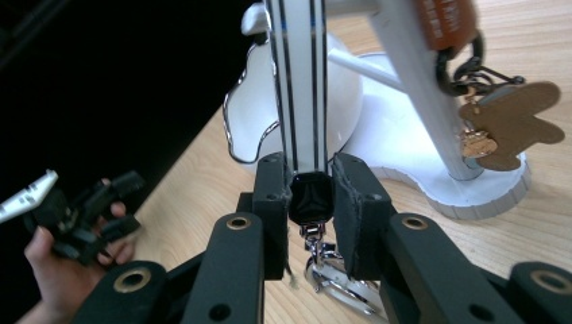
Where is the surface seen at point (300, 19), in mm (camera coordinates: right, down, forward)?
(4, -34, 71)

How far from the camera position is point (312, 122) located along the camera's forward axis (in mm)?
86

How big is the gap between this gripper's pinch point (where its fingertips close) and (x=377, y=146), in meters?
0.14

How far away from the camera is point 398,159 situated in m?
0.21

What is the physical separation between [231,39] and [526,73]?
3.236 feet

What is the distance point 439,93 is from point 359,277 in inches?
3.65

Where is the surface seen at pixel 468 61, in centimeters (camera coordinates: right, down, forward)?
(7.6, -4.1, 12.0)

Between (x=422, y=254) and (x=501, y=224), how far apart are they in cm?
13.4

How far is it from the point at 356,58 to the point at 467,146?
7.2cm

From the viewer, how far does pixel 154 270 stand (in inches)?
2.38

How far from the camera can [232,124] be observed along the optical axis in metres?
0.29

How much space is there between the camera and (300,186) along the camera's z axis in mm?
95

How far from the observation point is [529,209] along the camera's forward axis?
15.5cm

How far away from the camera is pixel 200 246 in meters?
0.33

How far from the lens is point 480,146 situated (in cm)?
14.5

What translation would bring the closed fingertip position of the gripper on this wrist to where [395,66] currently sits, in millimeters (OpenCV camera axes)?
(40, -48, 16)

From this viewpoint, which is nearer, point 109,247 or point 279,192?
point 279,192

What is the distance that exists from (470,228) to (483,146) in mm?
52

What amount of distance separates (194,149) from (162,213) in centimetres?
12.9

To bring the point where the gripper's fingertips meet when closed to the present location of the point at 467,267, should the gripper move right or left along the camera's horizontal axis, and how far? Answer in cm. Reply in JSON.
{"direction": "right", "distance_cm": 2.7}

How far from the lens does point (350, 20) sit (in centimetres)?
41.4

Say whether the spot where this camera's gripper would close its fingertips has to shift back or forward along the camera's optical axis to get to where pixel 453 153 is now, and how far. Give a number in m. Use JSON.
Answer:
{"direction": "forward", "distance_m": 0.045}

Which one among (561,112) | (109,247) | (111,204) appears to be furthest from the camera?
(111,204)

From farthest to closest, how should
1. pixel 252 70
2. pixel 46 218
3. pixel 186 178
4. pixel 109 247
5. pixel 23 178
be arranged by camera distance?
pixel 23 178, pixel 186 178, pixel 109 247, pixel 46 218, pixel 252 70

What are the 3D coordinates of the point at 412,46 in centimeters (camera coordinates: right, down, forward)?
(5.0, -4.6, 11.6)

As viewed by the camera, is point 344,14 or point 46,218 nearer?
point 344,14

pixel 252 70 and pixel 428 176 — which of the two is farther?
pixel 252 70
